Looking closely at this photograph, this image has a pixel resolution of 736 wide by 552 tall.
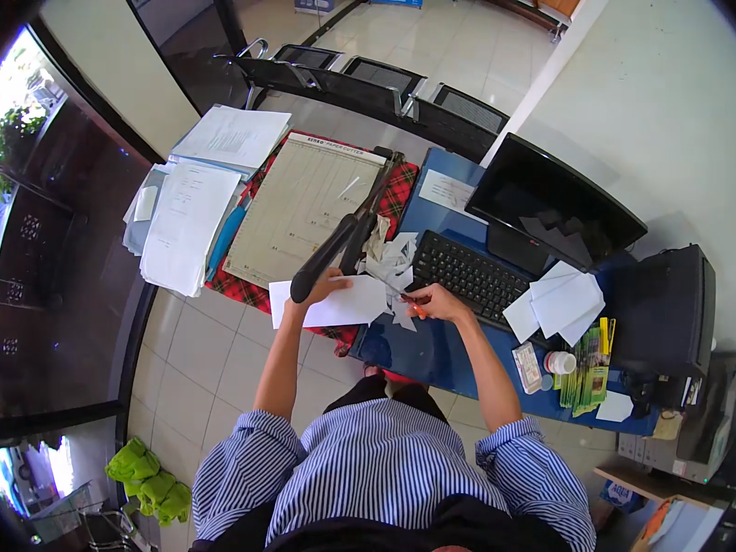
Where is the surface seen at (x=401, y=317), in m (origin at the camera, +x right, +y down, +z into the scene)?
(0.073, 0.091, 0.617)

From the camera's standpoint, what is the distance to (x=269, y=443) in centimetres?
30.6

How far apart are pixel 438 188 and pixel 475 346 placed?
424 mm

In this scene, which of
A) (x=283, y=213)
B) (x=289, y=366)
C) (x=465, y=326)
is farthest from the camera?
(x=283, y=213)

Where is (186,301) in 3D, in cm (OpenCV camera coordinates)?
(-103.8, 14.2, 136.6)

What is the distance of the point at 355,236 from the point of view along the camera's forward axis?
0.620m

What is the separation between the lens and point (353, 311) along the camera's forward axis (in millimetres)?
575

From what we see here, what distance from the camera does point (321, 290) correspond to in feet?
1.735

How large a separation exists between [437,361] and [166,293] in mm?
1486

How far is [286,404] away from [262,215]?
439mm

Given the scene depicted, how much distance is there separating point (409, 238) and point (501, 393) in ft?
1.338

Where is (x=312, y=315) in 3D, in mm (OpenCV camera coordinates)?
(-116, 83, 583)

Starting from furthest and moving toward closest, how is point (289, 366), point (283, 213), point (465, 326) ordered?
point (283, 213) > point (465, 326) > point (289, 366)

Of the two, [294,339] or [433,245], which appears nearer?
[294,339]

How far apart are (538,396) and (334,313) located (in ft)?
1.853

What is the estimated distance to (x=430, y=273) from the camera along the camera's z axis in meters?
0.631

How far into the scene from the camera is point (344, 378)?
1.414 m

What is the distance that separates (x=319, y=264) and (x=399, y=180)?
505mm

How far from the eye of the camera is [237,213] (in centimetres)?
65.1

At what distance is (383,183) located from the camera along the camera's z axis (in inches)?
24.97

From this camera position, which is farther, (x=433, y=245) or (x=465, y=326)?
(x=433, y=245)

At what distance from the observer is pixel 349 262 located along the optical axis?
0.617 metres
